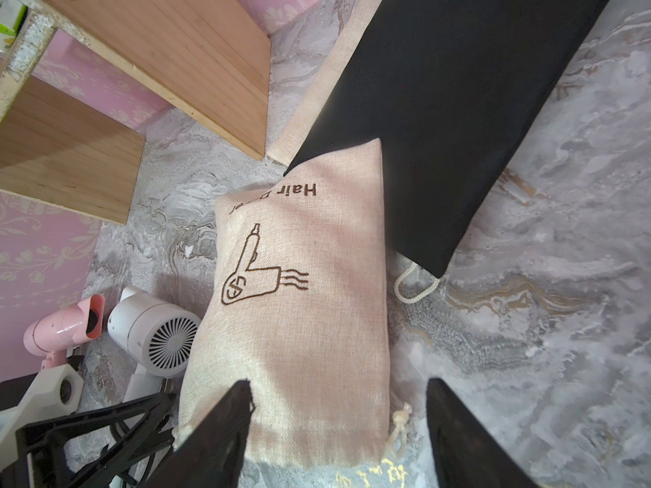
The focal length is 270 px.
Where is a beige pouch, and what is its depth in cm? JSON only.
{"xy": [291, 331], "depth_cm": 17.2}
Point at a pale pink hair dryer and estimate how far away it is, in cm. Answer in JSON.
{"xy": [69, 327], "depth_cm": 44.4}
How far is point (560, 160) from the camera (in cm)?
18.8
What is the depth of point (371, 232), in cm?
21.2
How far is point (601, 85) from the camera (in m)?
0.186
